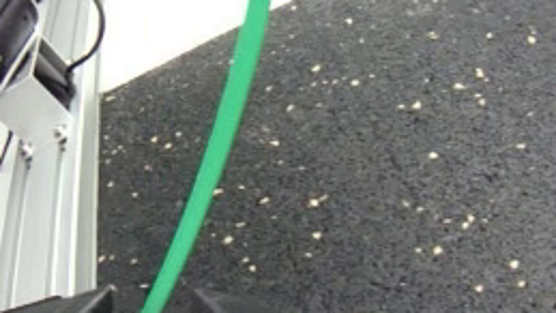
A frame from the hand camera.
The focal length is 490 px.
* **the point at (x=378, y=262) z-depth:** 0.253 meters.
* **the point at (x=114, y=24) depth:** 0.543 meters.
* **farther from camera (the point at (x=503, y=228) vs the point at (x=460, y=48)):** The point at (x=460, y=48).
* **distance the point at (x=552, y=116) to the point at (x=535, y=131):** 0.016 meters.
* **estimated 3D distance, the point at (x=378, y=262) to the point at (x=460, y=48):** 0.162 meters.
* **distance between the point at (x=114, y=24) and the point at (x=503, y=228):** 0.476 meters.
